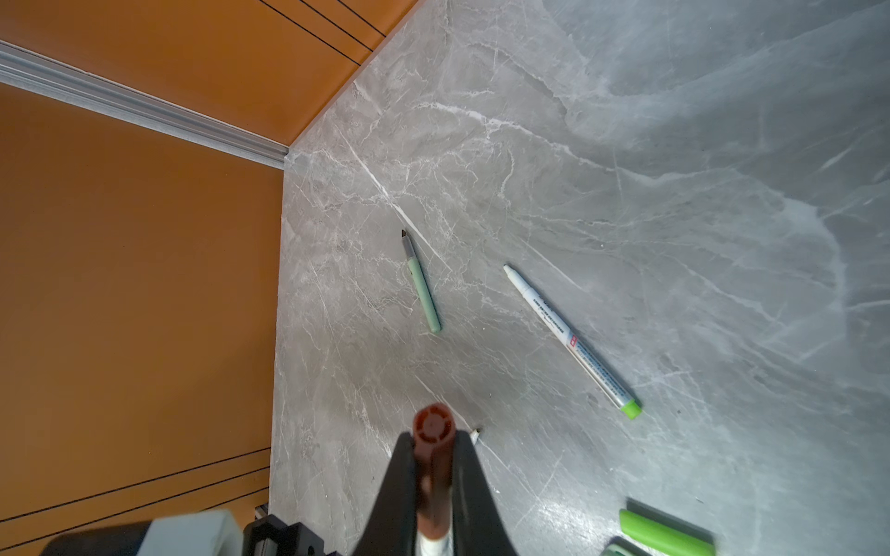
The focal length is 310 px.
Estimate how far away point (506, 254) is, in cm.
26.8
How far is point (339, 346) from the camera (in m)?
0.454
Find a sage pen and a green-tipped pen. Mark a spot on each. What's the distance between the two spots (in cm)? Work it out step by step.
Sage pen: pixel (422, 284), depth ≈ 32.9 cm
Green-tipped pen: pixel (573, 342), depth ≈ 21.4 cm
Gap across the image ≈ 11.3 cm
Depth gap = 32.9 - 21.4 = 11.5 cm
Straight-line distance = √(gap across the image² + depth gap²) = √(11.3² + 11.5²) = 16.1 cm
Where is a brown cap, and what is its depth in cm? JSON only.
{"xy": [434, 429], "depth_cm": 8.5}
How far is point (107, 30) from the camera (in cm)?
45.5
